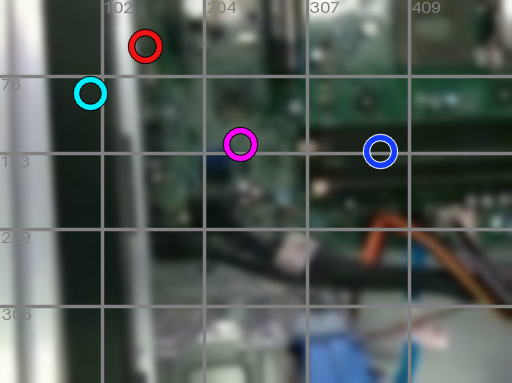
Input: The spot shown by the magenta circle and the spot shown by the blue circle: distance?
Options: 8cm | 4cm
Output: 8cm
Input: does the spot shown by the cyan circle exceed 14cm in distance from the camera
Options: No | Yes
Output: Yes
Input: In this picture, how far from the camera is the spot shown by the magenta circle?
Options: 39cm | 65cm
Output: 39cm
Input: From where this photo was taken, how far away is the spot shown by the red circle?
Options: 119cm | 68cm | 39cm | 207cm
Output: 39cm
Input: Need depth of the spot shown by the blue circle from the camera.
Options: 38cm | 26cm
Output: 38cm
